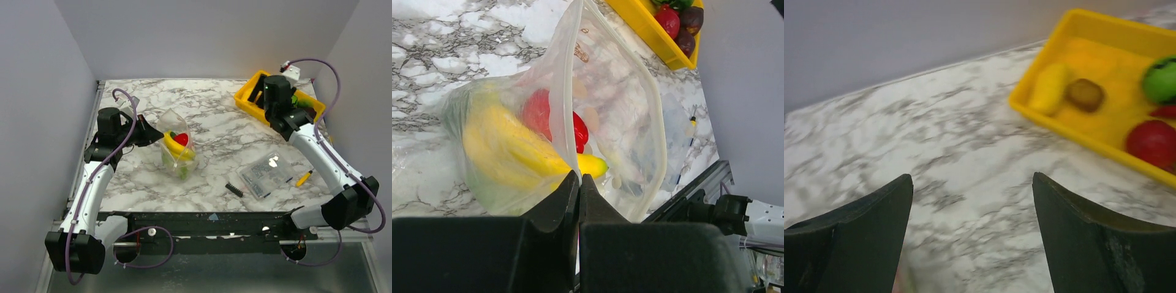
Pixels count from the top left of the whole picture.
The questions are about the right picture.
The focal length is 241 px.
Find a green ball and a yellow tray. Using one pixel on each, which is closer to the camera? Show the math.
Green ball: at (1161, 80), depth: about 37.2 cm
Yellow tray: at (1102, 128), depth: about 43.7 cm
Depths: 37.2 < 43.7
Closer: green ball
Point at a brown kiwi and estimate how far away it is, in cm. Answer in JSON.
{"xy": [1084, 94], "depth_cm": 42.7}
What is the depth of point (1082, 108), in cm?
44.0
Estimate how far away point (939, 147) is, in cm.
52.3
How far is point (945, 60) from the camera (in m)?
0.591
